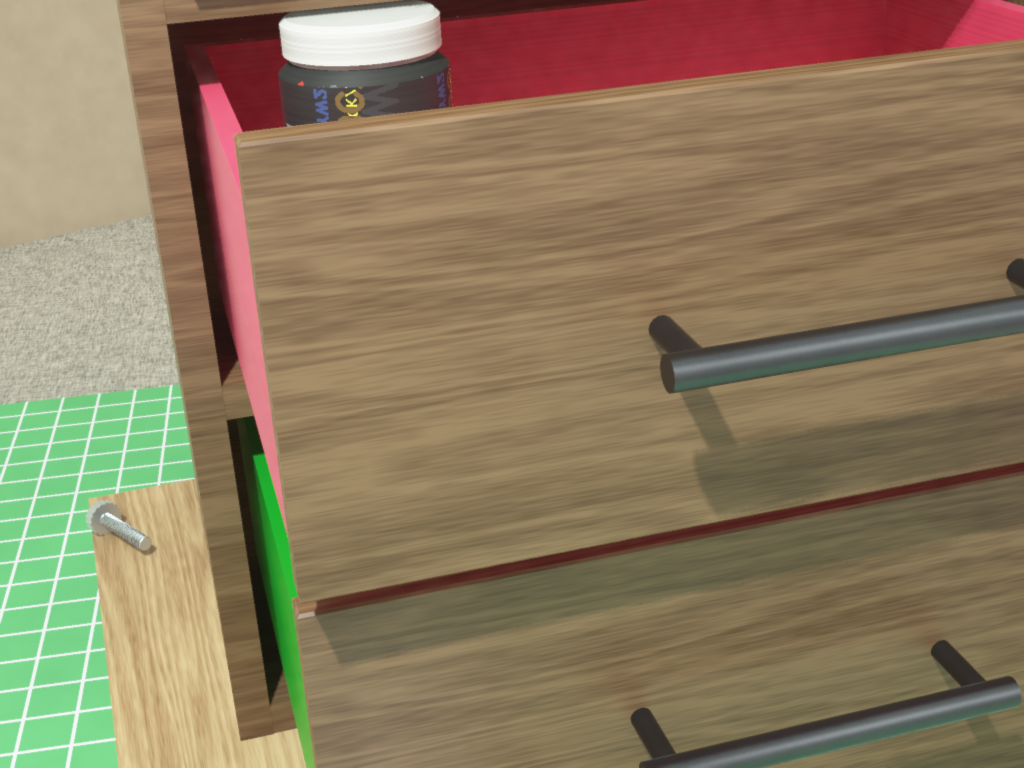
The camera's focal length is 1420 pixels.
What's the camera depth reading for the bolt at (112,522)?
(A) 30.7in
(B) 47.2in

(A) 30.7in

So how far away from us is the surface at (994,77) in this picture?
(A) 16.0in
(B) 29.0in

(A) 16.0in

How far away from the viewer does the surface at (541,756) sit?
(A) 19.2in
(B) 32.7in

(A) 19.2in

Distance of the surface at (458,686) from the lens?
(A) 18.3in
(B) 9.6in

(A) 18.3in

Identify whichever of the surface at (998,511) and the surface at (688,69) lies farther from the camera.
(A) the surface at (688,69)
(B) the surface at (998,511)

(A) the surface at (688,69)

Tell which is farther away: the surface at (547,699) or the surface at (78,146).
(A) the surface at (547,699)
(B) the surface at (78,146)

(B) the surface at (78,146)

Please give distance of the bolt at (112,522) from the surface at (994,77).
(A) 88.2in
(B) 10.5in
(C) 43.4in
(D) 21.3in

(D) 21.3in

